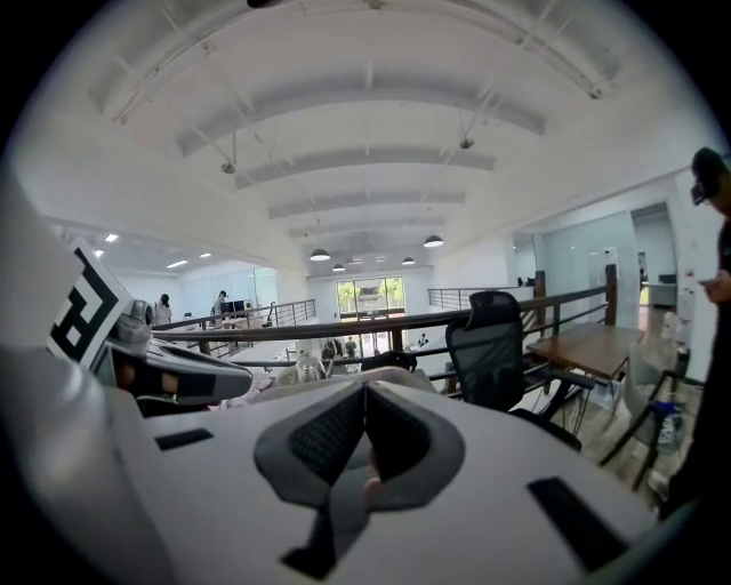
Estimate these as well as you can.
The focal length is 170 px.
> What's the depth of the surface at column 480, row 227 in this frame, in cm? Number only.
379.7
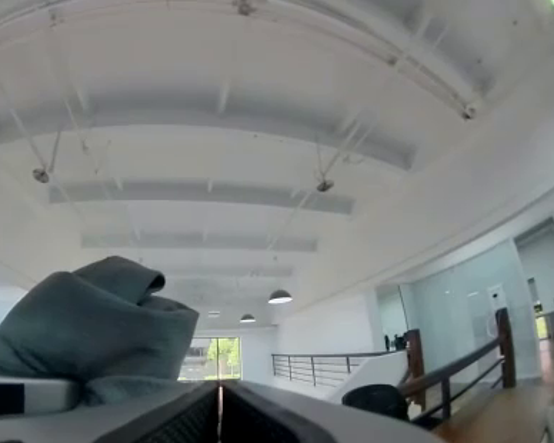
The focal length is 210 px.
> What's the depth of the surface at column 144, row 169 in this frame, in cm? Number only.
273.3
